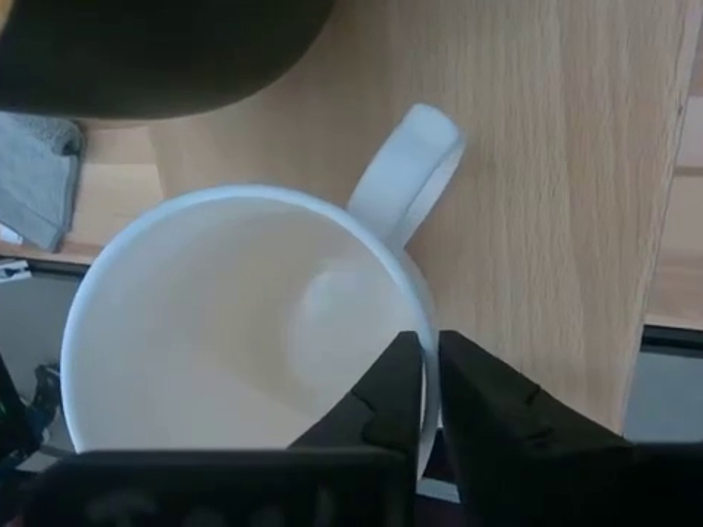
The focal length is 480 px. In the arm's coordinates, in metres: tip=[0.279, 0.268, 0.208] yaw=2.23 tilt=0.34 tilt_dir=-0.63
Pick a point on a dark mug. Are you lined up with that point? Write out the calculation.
Dark mug: pixel (110, 59)
Where the gripper would land: (479, 225)
Gap right in the picture ~ -0.056 m
Gap up in the picture ~ 0.060 m
Picture right, in the arm's axes = (cos(yaw), sin(yaw)) = (cos(2.23), sin(2.23)) = (-0.612, 0.790)
Picture up, in the arm's axes = (-sin(yaw), cos(yaw)) = (-0.790, -0.612)
Move = gap right * picture right + gap up * picture up = -0.056 * (-0.612, 0.790) + 0.060 * (-0.790, -0.612) = (-0.013, -0.081) m
Target = tip + move = (0.279, 0.268) + (-0.013, -0.081) = (0.266, 0.187) m
Length of the move = sqrt((-0.013)**2 + (-0.081)**2) = 0.082 m
Lined up (within 0.02 m)? 0.082 >= 0.02, so no
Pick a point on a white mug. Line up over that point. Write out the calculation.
White mug: pixel (251, 294)
Where the gripper would land: (479, 225)
Gap right in the picture ~ -0.060 m
Gap up in the picture ~ -0.008 m
Picture right, in the arm's axes = (cos(yaw), sin(yaw)) = (cos(2.23), sin(2.23)) = (-0.612, 0.790)
Picture up, in the arm's axes = (-sin(yaw), cos(yaw)) = (-0.790, -0.612)
Move = gap right * picture right + gap up * picture up = -0.060 * (-0.612, 0.790) + (-0.008) * (-0.790, -0.612) = (0.043, -0.043) m
Target = tip + move = (0.279, 0.268) + (0.043, -0.043) = (0.322, 0.225) m
Length of the move = sqrt(0.043**2 + (-0.043)**2) = 0.061 m
Already lined up (within 0.02 m)? 0.061 >= 0.02, so no
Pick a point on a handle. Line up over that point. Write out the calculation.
Handle: pixel (413, 166)
Where the gripper would land: (479, 225)
Gap right in the picture ~ -0.011 m
Gap up in the picture ~ 0.035 m
Picture right, in the arm's axes = (cos(yaw), sin(yaw)) = (cos(2.23), sin(2.23)) = (-0.612, 0.790)
Picture up, in the arm's axes = (-sin(yaw), cos(yaw)) = (-0.790, -0.612)
Move = gap right * picture right + gap up * picture up = -0.011 * (-0.612, 0.790) + 0.035 * (-0.790, -0.612) = (-0.021, -0.030) m
Target = tip + move = (0.279, 0.268) + (-0.021, -0.030) = (0.258, 0.238) m
Length of the move = sqrt((-0.021)**2 + (-0.030)**2) = 0.037 m
Already lined up (within 0.02 m)? 0.037 >= 0.02, so no
